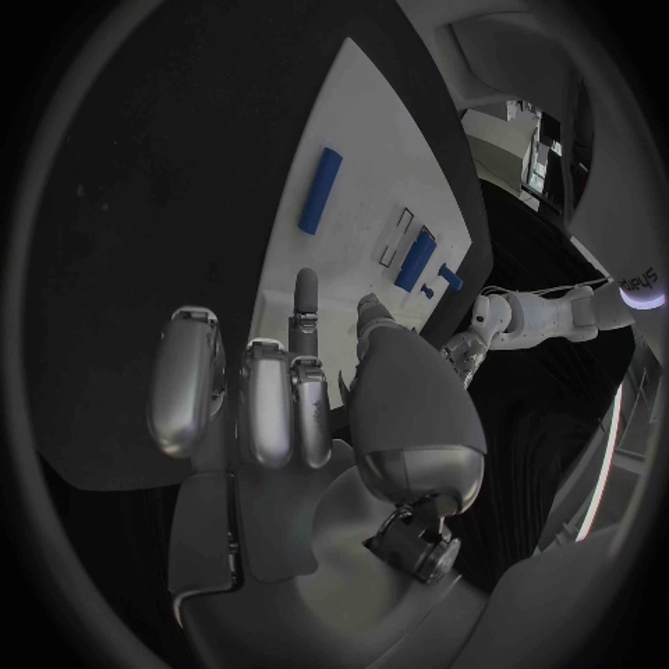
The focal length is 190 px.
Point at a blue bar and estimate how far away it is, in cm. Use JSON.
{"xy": [331, 160], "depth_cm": 10.6}
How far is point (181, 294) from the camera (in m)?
0.12
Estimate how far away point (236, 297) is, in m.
0.14
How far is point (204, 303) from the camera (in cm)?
13.1
